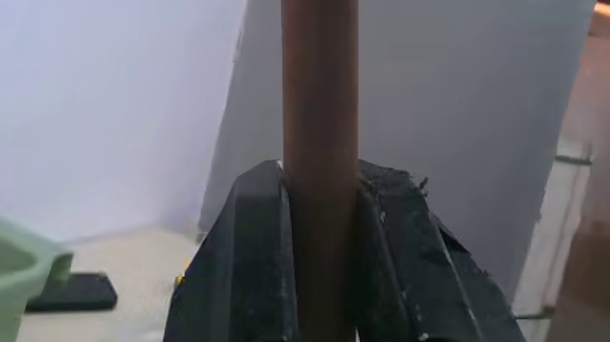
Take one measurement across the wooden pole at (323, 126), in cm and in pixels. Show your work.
Physical size ≈ 1.1 cm
Edge pixels: (284, 126), (356, 126)
Size in pixels = 356 − 284 = 72 px
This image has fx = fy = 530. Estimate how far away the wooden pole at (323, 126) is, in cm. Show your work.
Depth = focal length × physical size / size in pixels = 530 × 1.1 / 72 = 8.1 cm
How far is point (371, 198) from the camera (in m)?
0.079
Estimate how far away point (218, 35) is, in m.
0.875
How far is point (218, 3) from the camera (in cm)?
85.5
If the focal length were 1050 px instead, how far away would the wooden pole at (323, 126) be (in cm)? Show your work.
Depth = focal length × physical size / size in pixels = 1050 × 1.1 / 72 = 16.0 cm
